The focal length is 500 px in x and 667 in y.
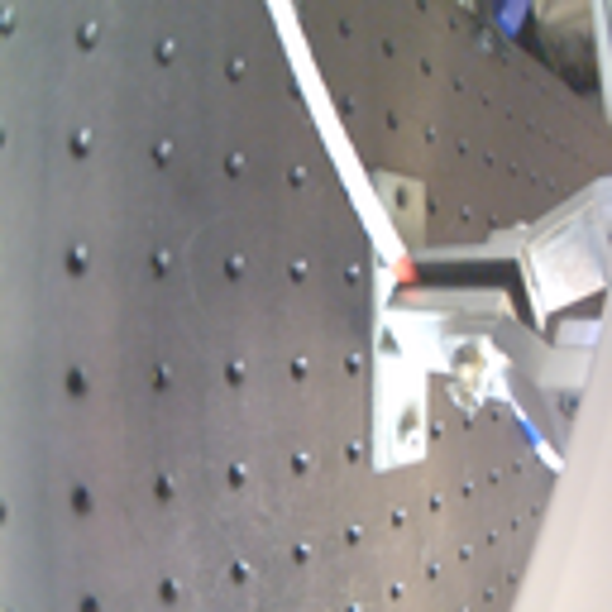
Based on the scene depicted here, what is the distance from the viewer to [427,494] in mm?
209

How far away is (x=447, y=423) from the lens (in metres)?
0.218

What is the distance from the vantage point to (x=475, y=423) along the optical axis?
0.232m

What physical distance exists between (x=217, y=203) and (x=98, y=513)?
0.078 metres

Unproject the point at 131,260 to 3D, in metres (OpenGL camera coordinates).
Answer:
(-0.048, 0.009, -0.136)

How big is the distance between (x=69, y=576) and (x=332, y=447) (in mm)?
95

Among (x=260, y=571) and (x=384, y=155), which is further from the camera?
(x=384, y=155)

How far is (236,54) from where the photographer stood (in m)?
0.158

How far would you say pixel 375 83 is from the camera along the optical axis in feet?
0.644

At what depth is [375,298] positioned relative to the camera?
0.191 metres

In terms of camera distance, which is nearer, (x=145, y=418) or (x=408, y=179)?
(x=145, y=418)

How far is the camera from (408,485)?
20.2 centimetres

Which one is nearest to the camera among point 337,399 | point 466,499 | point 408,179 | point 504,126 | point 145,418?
point 145,418

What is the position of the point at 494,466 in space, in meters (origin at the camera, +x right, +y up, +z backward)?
(0.100, -0.063, -0.242)

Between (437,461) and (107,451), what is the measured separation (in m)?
0.143

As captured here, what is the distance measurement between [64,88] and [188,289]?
5.7 centimetres

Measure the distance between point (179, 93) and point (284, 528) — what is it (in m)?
0.112

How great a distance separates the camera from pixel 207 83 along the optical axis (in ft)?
0.497

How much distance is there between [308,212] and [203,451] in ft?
0.233

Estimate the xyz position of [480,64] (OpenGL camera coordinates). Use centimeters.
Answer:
(9.5, 9.6, -24.5)

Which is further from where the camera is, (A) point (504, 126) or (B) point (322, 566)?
(A) point (504, 126)

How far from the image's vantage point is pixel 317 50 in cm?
17.9

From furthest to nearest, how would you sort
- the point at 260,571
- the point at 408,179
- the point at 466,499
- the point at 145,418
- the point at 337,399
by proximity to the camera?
the point at 466,499, the point at 408,179, the point at 337,399, the point at 260,571, the point at 145,418
